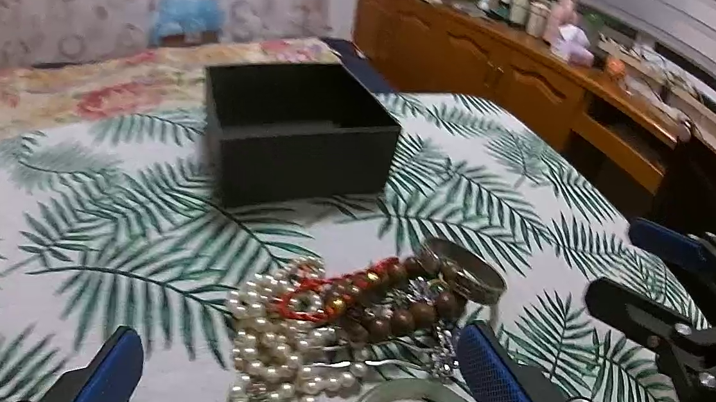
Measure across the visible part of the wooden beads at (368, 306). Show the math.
Physical size ~ 3.6 cm
Opposite edges: (361, 271), (376, 342)
Apparent size = sqrt((376 - 361)**2 + (342 - 271)**2) = 73 px
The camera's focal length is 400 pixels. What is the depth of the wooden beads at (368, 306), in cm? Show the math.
Depth = focal length * physical size / apparent size = 400 * 3.6 / 73 = 19.7 cm
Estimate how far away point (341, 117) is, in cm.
36.0
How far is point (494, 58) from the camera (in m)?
1.31
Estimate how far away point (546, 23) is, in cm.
128.1
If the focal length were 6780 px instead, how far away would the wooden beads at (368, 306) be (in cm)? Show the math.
Depth = focal length * physical size / apparent size = 6780 * 3.6 / 73 = 334.4 cm
